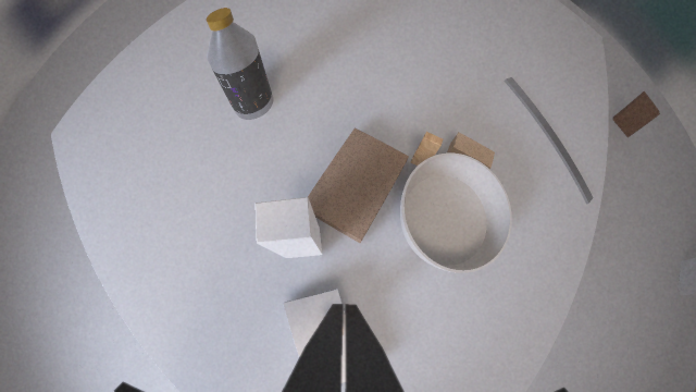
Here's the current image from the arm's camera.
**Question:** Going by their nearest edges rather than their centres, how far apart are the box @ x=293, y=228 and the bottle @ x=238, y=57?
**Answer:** 0.182 metres.

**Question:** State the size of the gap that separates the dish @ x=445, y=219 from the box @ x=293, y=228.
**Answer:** 0.093 metres.

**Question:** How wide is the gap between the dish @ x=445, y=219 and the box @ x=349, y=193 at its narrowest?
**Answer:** 0.016 metres.

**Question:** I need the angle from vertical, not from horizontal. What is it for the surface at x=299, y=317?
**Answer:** 90°.

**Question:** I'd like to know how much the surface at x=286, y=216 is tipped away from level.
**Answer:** 0°.

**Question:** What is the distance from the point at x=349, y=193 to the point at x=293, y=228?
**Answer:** 0.132 metres.

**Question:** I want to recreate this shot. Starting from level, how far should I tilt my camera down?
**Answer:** 71°.

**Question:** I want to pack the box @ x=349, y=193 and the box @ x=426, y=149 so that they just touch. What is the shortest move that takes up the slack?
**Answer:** 0.006 metres.

